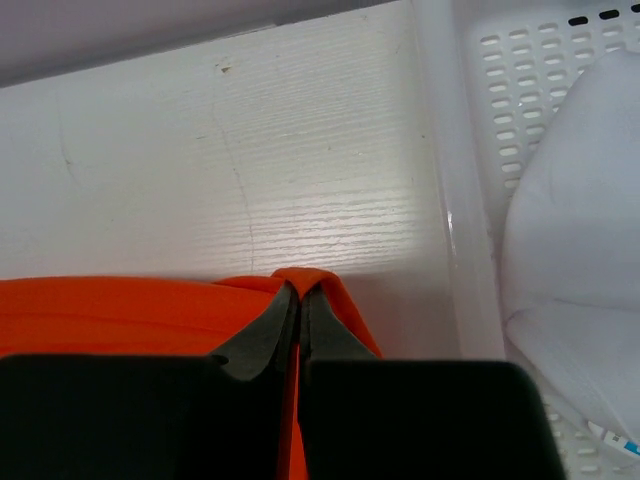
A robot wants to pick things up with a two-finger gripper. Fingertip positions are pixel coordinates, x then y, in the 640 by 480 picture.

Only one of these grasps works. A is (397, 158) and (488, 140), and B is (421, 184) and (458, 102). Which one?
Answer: A

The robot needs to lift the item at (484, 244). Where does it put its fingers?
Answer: [[406, 209], [492, 196]]

